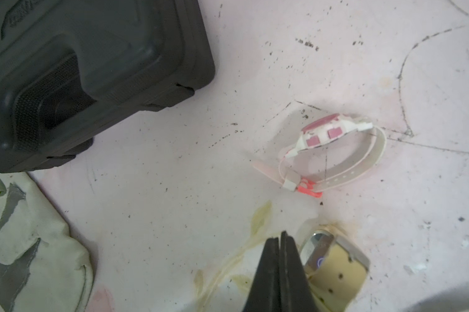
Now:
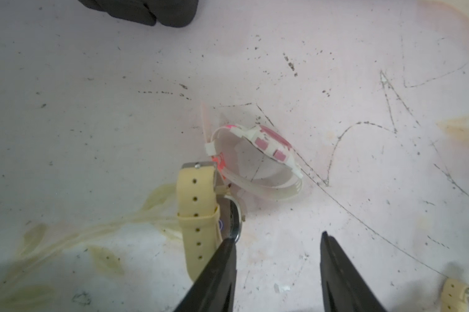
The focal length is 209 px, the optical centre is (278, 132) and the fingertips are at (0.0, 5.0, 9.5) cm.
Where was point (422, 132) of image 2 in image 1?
out of view
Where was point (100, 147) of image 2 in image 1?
[206, 201]
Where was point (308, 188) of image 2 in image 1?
[389, 150]
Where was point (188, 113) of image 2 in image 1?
[246, 142]
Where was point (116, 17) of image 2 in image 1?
[173, 105]
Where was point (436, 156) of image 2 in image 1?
out of view
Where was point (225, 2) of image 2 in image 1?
[230, 37]
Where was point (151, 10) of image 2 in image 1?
[184, 85]
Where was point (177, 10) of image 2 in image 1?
[197, 73]
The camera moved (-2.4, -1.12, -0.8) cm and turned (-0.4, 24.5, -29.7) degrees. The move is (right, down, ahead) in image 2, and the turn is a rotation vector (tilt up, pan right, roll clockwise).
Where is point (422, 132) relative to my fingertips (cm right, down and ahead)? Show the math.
Match in image 1: out of view, so can't triangulate
Depth: about 17.6 cm
Right of the camera = (x - centre x) * depth / focal length = (422 - 278) * 17.6 / 209 = 12.1 cm
Down from the camera = (y - centre y) * depth / focal length = (132 - 132) * 17.6 / 209 = 0.0 cm
From the fingertips = (right, down, depth) - fingertips = (12.1, 0.0, 17.6) - (0.0, 5.0, 9.5) = (12.1, -5.0, 8.1) cm
Would the fingertips close on that exact spot? no
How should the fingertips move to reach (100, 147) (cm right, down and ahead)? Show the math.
Match in image 1: (206, 201)
Lens distortion: small
With the camera's turn undone = (206, 201) rotated by (0.4, -24.5, 29.7) degrees = (46, 135)
Shift in x = 46 - 100 = -54 px
Pixels from centre = 46 - 278 = -232 px
Depth = (focal length * move right - pixels from centre * move ahead) / shift = (209 * (-2.4) - (-232) * (-0.8)) / (-54) = (-501.6 - 185.6) / (-54) = -687.2 / (-54) = 12.7 cm
Right of the camera = (x - centre x) * depth / focal length = (100 - 278) * 12.7 / 209 = -10.8 cm
Down from the camera = (y - centre y) * depth / focal length = (147 - 132) * 12.7 / 209 = 0.9 cm
From the fingertips = (right, down, depth) - fingertips = (-10.8, 0.9, 12.7) - (0.0, 5.0, 9.5) = (-10.8, -4.1, 3.2) cm
Would the fingertips close on that exact spot? no
